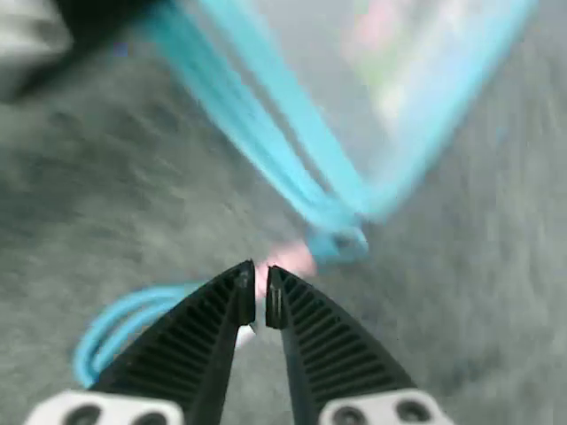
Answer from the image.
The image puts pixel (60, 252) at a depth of eighteen centimetres.
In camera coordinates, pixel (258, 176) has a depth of twenty centimetres.
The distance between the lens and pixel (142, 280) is nineteen centimetres.
